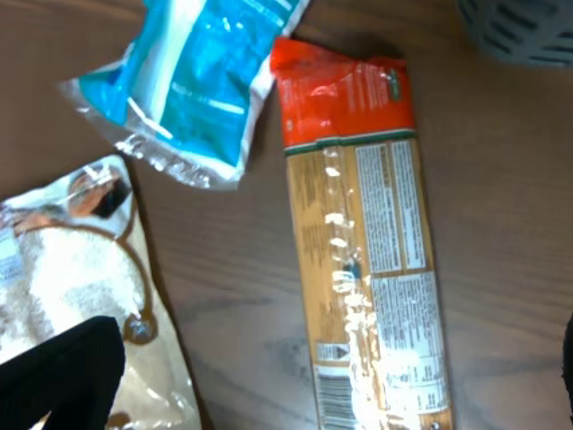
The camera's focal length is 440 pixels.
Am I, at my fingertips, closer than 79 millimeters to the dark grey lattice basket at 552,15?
Nope

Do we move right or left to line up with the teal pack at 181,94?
Left

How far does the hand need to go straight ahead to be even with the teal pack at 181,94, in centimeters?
18 centimeters

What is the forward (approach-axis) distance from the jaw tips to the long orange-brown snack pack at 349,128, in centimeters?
17 centimeters

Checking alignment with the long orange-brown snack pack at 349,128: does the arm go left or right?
Right

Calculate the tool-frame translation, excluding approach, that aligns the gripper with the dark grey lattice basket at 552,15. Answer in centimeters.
9 centimeters right; 6 centimeters up

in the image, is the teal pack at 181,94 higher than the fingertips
Yep

